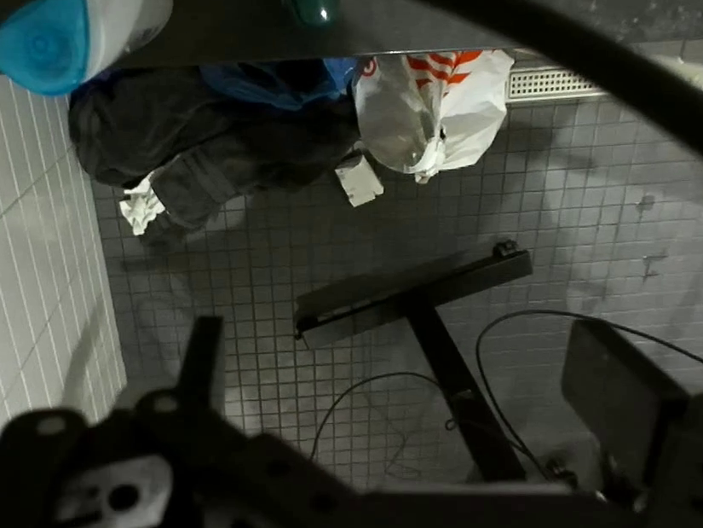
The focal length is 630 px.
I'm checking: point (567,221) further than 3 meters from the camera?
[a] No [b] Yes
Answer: a
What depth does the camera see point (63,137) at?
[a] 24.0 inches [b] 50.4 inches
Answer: b
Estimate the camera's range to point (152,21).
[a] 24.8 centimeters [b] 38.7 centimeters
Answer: b
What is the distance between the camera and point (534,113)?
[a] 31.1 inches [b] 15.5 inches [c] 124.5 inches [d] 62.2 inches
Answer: d
